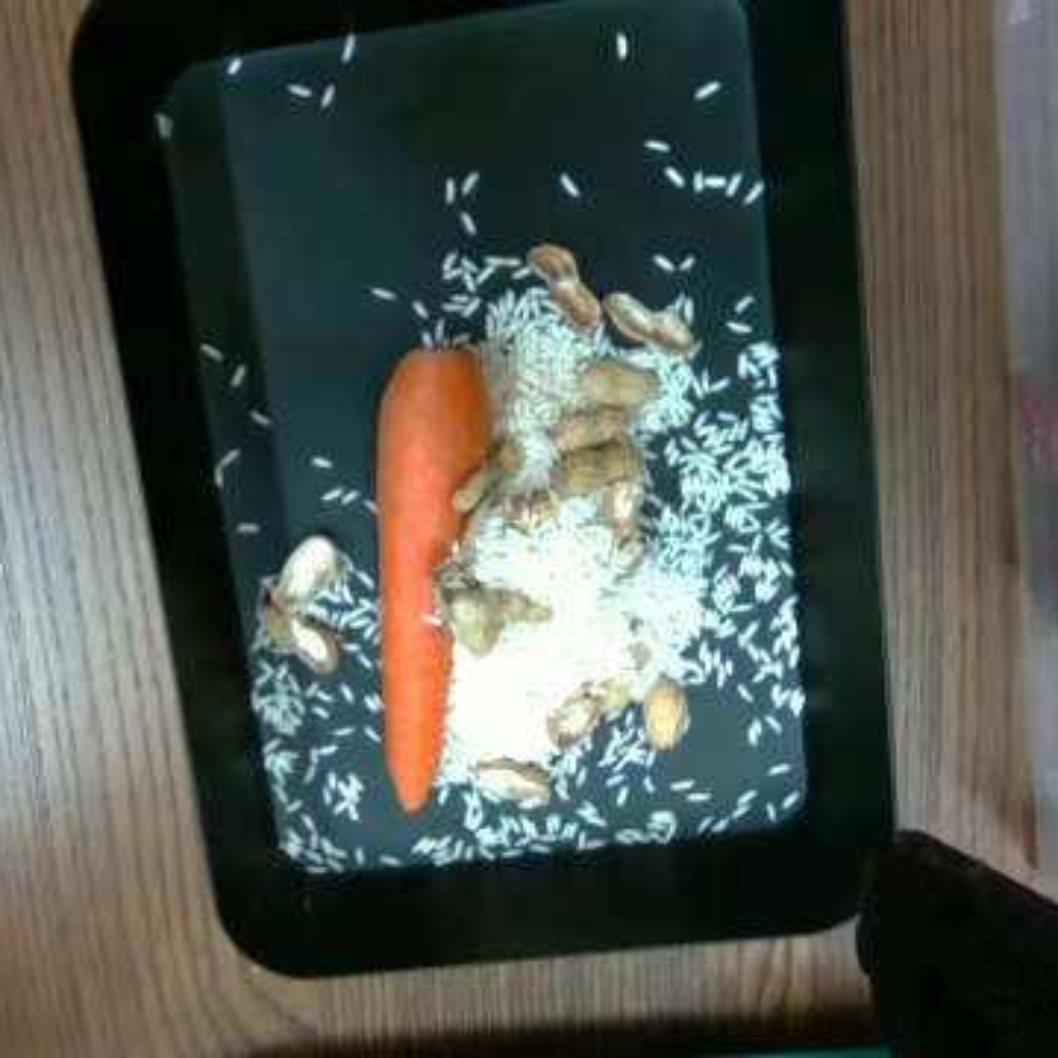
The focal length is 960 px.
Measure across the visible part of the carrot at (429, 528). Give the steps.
Actual span ≈ 13.6 cm
Endpoints: (416, 810), (438, 352)
Span in the image = √((438 − 416)² + (810 − 352)²) = 459 px
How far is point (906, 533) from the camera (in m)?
0.28
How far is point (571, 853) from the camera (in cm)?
29.8
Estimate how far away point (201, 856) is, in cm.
31.1
